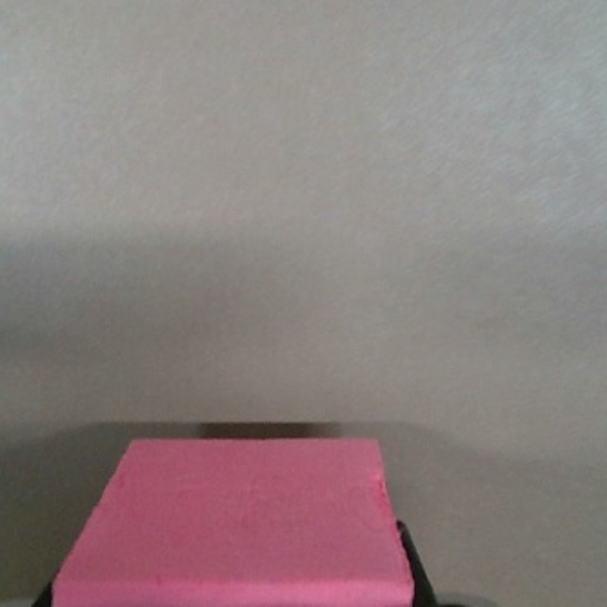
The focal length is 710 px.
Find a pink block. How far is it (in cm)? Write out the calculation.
Pixel: (235, 589)
Edges: (55, 583), (411, 583)
Span in pixels = 411 - 55 = 356 px
Actual span ≈ 5.7 cm
Distance from the camera = focal length * actual span / span in pixels = 710 * 5.7 / 356 = 11.4 cm
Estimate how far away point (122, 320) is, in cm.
19.4
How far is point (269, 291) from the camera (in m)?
0.191
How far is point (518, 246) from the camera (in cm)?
18.7
